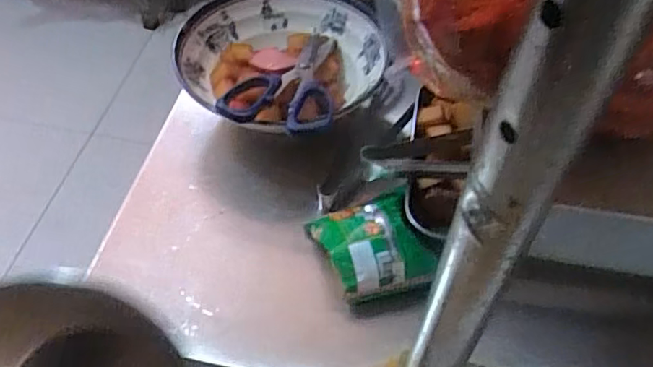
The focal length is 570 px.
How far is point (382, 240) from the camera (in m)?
0.46
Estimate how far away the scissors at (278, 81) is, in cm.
52.3
